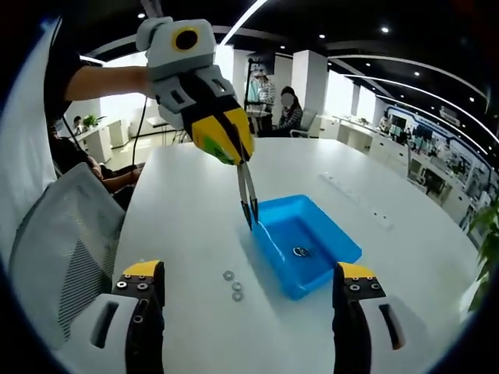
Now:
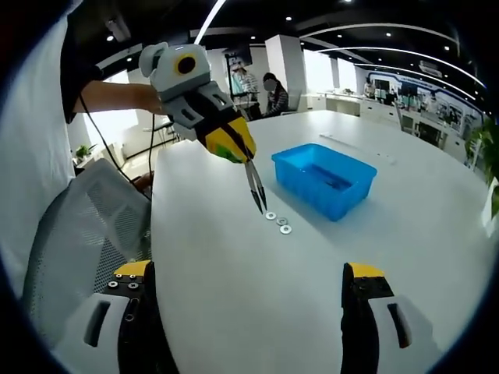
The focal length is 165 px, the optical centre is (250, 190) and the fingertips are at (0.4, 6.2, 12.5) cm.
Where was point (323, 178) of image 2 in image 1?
[300, 242]
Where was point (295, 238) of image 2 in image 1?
[245, 309]
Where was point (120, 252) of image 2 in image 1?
[90, 262]
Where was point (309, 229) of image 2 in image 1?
[263, 303]
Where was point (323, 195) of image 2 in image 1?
[287, 274]
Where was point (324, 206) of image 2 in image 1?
[287, 283]
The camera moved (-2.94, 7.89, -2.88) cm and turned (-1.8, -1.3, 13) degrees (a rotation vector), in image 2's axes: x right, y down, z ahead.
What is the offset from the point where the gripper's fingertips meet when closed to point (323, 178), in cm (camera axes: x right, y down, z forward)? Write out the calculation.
In image 1: (300, 242)
Lens distortion: too large to triangulate
Depth ~ 30.4 cm
Right of the camera ~ 14.4 cm
Down from the camera ~ -2.3 cm
Offset = (right, down, depth) - fingertips = (14.4, -2.3, 30.4) - (0.4, 6.2, 12.5) = (14.0, -8.5, 17.9) cm
Between the fingers? no
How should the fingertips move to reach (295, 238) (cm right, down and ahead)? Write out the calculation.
In image 1: (245, 309)
Lens distortion: too large to triangulate
Depth ~ 20.4 cm
Right of the camera ~ 5.9 cm
Down from the camera ~ 6.3 cm
Offset = (right, down, depth) - fingertips = (5.9, 6.3, 20.4) - (0.4, 6.2, 12.5) = (5.5, 0.1, 7.9) cm
Between the fingers? no
